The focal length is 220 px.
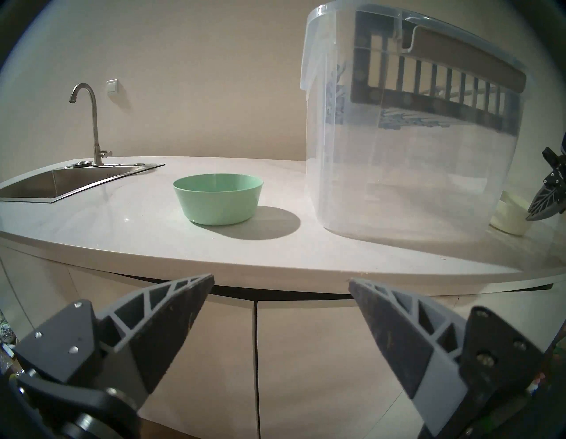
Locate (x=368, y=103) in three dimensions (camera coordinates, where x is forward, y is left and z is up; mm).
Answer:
(187, -79, 105)

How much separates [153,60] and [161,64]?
2.22 inches

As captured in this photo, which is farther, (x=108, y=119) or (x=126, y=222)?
(x=108, y=119)

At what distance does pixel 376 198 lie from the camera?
229 mm

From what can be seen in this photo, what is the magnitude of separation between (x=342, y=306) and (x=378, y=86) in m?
0.200

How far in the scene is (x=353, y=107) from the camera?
19.0 centimetres

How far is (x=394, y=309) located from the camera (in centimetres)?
7.5

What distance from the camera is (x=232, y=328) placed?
0.197m

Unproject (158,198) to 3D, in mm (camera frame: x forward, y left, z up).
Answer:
(371, 221, 36)

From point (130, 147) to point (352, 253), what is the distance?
1.419m

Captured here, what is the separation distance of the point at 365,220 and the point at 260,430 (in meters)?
0.336

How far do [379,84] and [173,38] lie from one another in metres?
1.285

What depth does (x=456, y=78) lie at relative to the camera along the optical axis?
164mm

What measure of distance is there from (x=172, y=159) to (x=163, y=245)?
81.7 centimetres

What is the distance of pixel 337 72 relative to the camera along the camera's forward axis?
179mm

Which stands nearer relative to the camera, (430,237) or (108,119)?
(430,237)

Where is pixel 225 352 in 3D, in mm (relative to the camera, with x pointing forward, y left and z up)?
(208, 58, -138)

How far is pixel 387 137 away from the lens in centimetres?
19.9

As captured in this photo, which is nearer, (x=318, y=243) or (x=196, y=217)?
(x=318, y=243)

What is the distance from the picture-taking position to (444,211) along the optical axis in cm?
23.3

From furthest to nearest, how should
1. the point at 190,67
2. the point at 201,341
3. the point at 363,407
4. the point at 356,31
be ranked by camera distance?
the point at 190,67 > the point at 363,407 > the point at 201,341 > the point at 356,31

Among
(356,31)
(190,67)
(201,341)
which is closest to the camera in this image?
(356,31)

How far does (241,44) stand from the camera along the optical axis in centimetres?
95.3
